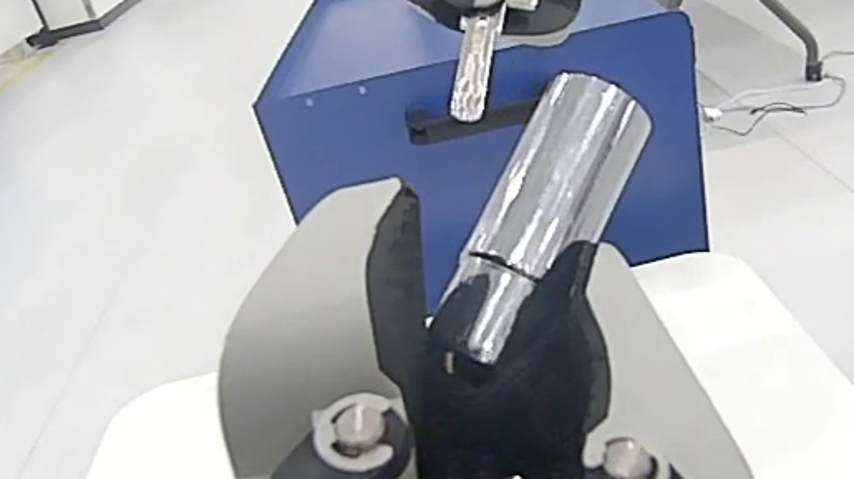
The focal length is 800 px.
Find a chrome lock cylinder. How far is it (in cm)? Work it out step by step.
Pixel: (536, 212)
Opposite edges: (492, 195), (582, 241)
Size in the image = sqrt((582 - 492)**2 + (241 - 195)**2) = 101 px
Real size ~ 1.7 cm
Depth = focal length * real size / size in the image = 800 * 1.7 / 101 = 13.5 cm
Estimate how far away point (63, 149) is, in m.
3.590
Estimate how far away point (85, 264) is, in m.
2.495
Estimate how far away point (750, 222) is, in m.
2.004
